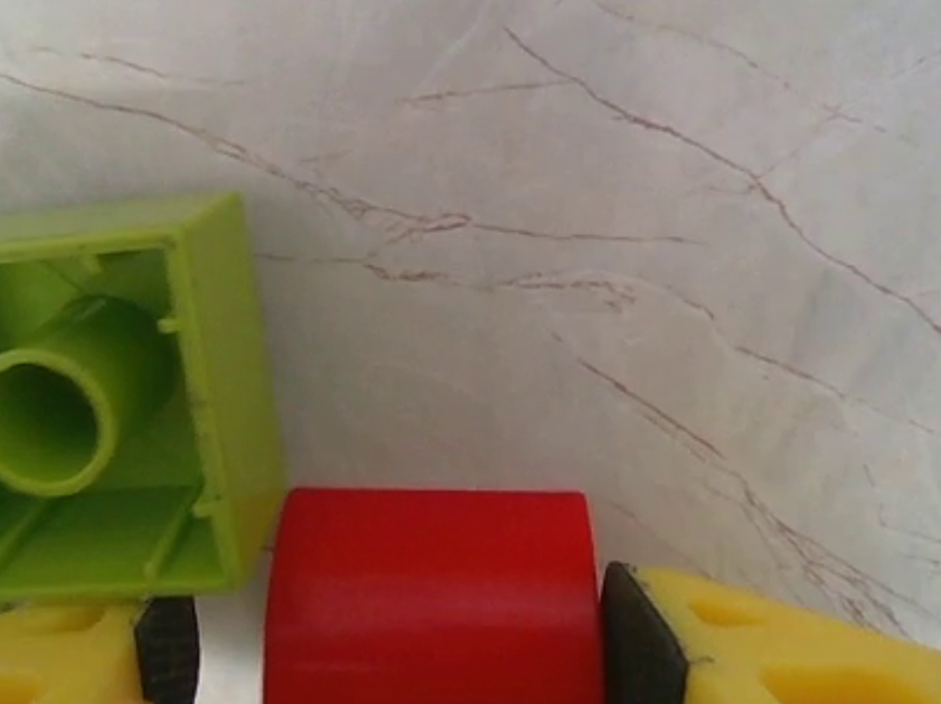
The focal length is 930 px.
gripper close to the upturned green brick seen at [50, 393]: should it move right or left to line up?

Left.

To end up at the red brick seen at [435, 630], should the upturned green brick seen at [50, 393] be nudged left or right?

Right.

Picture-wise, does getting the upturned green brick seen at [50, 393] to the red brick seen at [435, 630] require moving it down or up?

Down.

